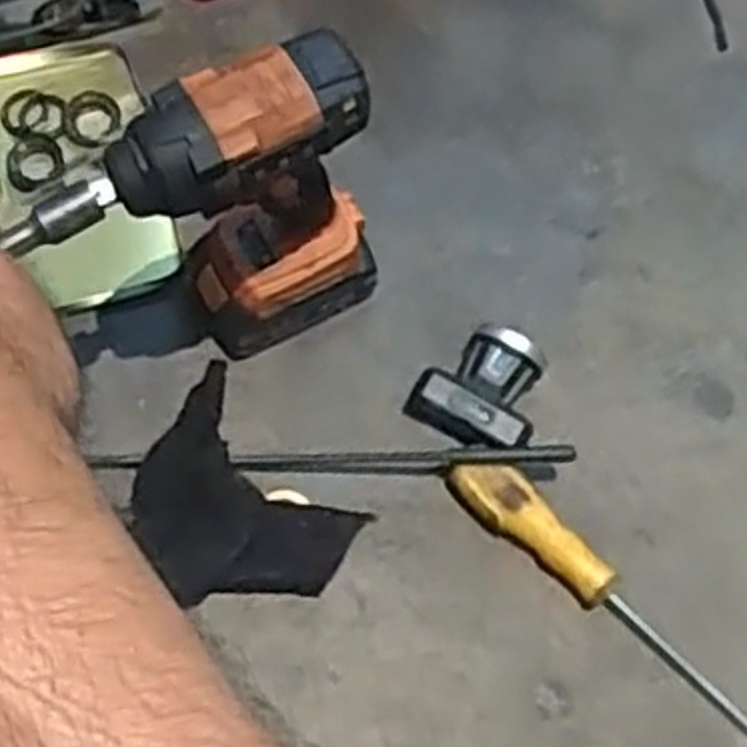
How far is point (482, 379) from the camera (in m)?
0.71
